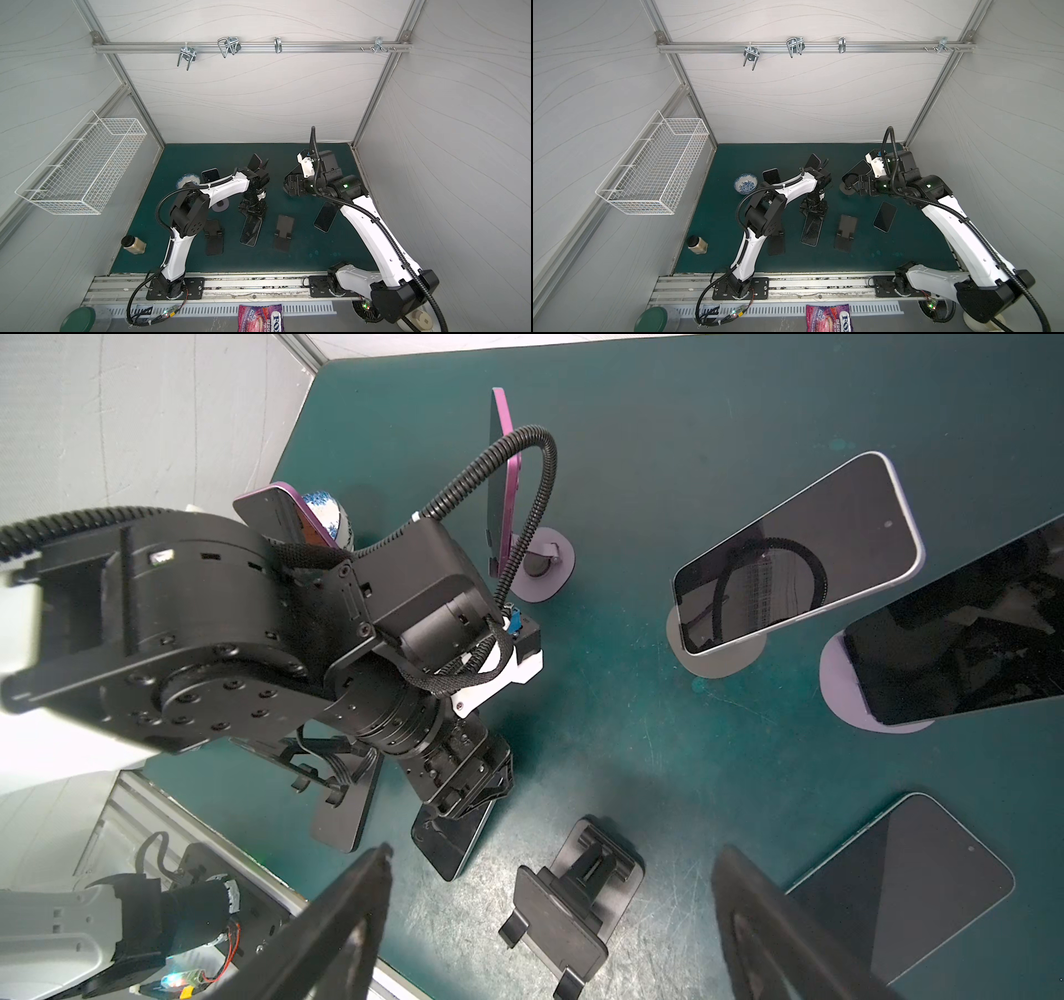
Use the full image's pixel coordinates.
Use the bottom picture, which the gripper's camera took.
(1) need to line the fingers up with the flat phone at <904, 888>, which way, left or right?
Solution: Right
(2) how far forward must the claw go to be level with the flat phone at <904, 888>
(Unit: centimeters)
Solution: 11.0 cm
